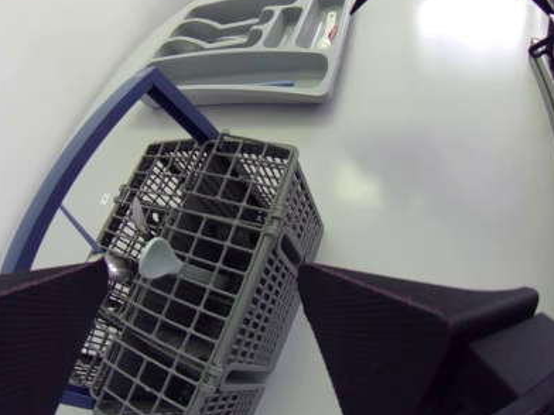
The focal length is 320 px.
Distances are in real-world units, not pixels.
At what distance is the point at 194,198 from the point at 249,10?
0.499 meters

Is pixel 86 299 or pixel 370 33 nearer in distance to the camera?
pixel 86 299

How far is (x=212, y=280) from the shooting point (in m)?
0.186

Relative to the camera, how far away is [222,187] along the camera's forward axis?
0.212m

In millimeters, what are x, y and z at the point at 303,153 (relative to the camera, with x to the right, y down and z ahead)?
(31, -63, 370)

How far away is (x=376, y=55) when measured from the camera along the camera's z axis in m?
0.411

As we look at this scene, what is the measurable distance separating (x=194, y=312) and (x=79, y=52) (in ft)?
2.386

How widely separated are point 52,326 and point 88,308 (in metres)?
0.020

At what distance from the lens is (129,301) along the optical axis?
192 millimetres

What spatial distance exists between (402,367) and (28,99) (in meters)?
0.754

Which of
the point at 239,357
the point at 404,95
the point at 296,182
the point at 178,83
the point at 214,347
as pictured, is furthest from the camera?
the point at 178,83

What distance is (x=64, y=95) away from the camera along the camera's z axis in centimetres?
58.3

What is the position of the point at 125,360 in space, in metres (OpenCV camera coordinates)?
(-0.092, 0.102, 0.173)

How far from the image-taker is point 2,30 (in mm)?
401

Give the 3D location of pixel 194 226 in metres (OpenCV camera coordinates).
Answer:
(-0.059, 0.014, 0.223)

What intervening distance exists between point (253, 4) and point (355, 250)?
1.674 feet

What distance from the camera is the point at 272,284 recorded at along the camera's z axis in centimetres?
21.8

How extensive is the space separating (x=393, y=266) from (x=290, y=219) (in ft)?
0.383

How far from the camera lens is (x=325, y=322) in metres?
0.092

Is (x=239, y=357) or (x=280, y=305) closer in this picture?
(x=239, y=357)

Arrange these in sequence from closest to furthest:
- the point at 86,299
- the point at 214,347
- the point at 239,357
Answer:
the point at 86,299 < the point at 214,347 < the point at 239,357

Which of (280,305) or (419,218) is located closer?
(280,305)

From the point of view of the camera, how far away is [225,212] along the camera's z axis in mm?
238
